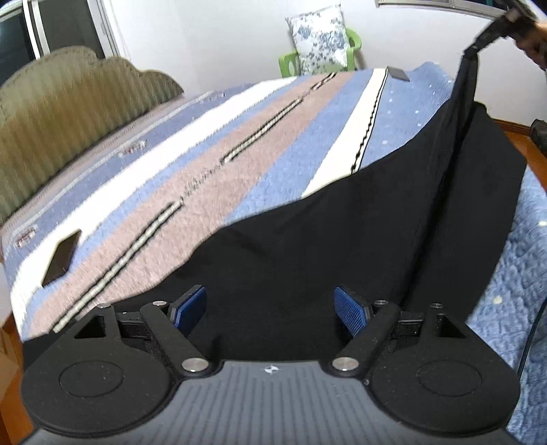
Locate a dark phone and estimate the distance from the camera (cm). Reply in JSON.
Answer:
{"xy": [62, 258], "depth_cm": 37.2}

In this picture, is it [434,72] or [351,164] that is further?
[434,72]

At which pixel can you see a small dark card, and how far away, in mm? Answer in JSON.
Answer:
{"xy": [398, 74], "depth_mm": 813}

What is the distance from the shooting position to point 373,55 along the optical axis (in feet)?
4.603

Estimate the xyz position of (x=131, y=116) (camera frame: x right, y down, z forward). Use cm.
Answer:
(-105.2, -84.2, 159.3)

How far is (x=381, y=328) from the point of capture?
7.7 cm

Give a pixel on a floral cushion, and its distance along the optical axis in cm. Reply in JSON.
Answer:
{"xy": [320, 41], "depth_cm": 134.3}

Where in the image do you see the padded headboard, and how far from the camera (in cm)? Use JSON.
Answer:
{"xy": [68, 113], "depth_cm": 115.0}

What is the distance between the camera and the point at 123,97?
1.495 m

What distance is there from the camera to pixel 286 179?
0.379 m

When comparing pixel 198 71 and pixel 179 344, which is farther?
pixel 198 71

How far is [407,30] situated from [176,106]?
5.368 ft

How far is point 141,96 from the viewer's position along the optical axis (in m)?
1.630

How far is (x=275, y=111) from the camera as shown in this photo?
2.305ft

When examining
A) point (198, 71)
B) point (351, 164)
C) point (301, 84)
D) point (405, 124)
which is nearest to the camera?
point (351, 164)

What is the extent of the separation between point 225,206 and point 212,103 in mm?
957

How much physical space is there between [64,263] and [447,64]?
216.5 centimetres

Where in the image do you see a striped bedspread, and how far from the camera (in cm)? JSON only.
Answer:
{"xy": [212, 164], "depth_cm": 49.8}

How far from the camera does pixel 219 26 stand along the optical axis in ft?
5.457

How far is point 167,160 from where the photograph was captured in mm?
610

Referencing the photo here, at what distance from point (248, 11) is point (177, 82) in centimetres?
87.9

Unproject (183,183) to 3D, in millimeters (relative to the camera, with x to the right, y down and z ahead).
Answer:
(-166, -84, 462)
